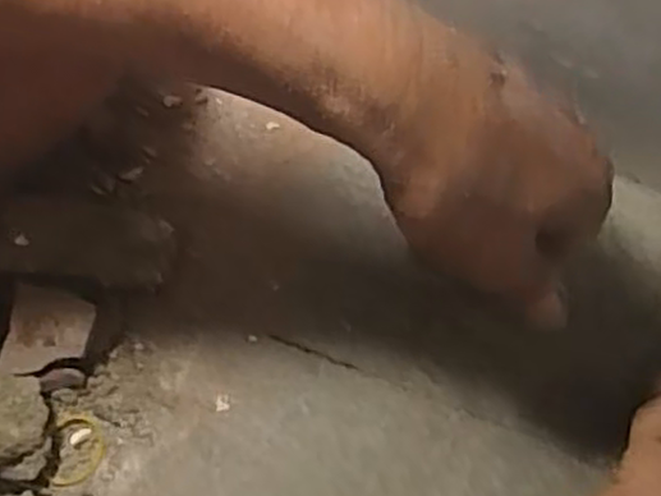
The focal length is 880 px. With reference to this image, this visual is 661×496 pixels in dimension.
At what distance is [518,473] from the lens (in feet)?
1.32

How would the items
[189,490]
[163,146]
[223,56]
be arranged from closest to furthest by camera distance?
[223,56], [189,490], [163,146]

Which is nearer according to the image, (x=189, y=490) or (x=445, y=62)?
(x=445, y=62)

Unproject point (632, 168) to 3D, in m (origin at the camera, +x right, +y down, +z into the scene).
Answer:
(0.150, -0.039, 0.436)

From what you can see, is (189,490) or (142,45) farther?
(189,490)

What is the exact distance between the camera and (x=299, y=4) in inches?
10.30

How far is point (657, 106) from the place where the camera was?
0.38 metres

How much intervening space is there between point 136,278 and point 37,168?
7.9 centimetres

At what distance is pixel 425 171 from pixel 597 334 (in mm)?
181

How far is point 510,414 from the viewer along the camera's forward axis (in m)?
0.41

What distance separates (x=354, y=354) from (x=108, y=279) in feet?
0.39

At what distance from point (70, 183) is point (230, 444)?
14.8 centimetres

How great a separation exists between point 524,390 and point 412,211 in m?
0.16

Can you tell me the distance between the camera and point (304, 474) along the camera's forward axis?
1.303 ft

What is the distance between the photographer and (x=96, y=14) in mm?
268

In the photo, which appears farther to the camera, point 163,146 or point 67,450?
point 163,146

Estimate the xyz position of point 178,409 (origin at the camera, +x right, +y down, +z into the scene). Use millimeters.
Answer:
(-70, 75, 408)

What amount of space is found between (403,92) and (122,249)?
0.19m

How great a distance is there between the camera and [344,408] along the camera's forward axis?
40.8 centimetres

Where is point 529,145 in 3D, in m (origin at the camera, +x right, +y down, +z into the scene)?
(0.067, -0.034, 0.294)

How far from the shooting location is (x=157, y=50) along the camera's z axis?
28.0cm

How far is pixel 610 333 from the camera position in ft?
1.38

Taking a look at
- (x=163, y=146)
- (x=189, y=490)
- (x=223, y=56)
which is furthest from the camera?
(x=163, y=146)
